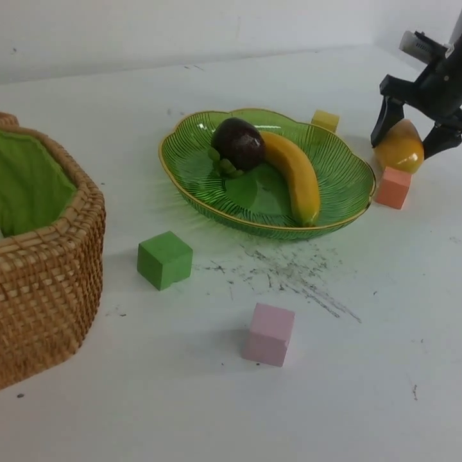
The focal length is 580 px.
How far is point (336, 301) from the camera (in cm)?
59.4
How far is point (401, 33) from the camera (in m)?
1.265
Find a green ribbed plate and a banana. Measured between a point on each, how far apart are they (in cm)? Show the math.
Green ribbed plate: pixel (246, 203), depth ≈ 66.2 cm
Banana: pixel (285, 156), depth ≈ 68.4 cm
Offset across the image ≈ 7.2 cm
Depth offset = 68.4 - 66.2 = 2.2 cm
Total distance = √(offset across the image² + depth offset²) = √(7.2² + 2.2²) = 7.5 cm
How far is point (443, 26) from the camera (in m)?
1.347
